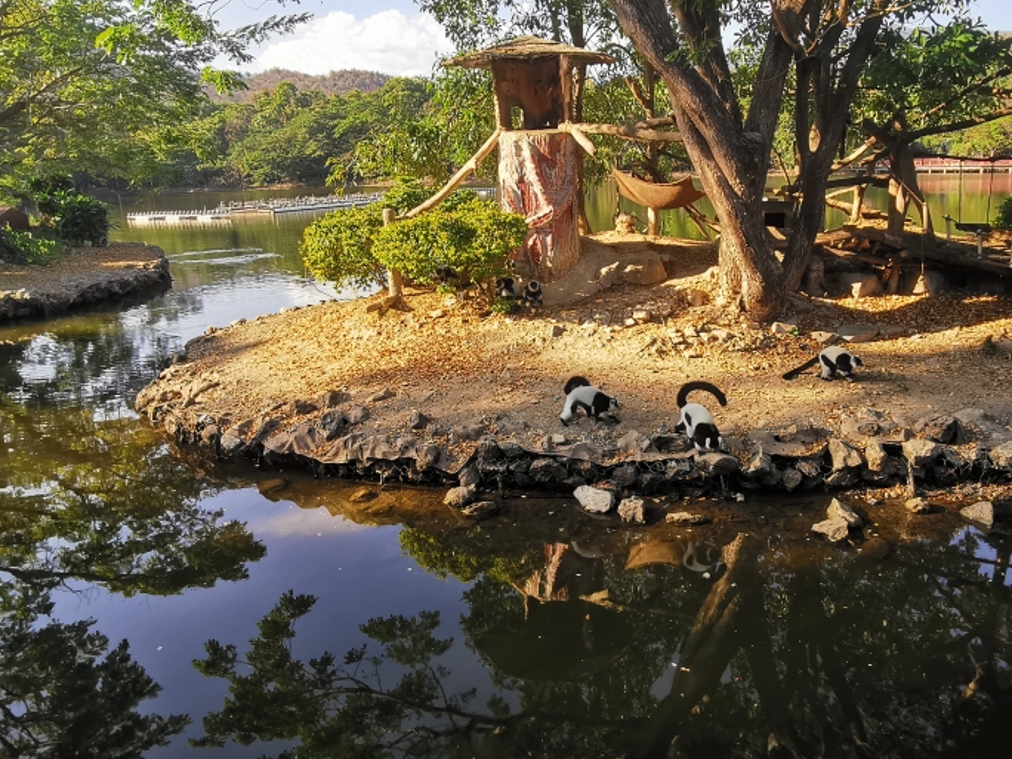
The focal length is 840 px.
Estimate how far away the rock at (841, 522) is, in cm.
580.1
